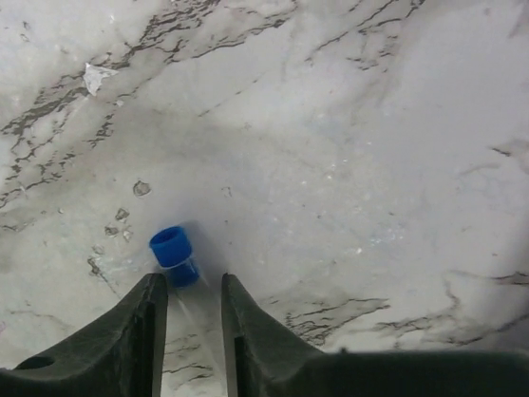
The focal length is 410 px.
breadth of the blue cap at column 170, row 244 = 12 mm
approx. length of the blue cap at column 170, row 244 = 22 mm
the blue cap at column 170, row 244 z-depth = 142 mm
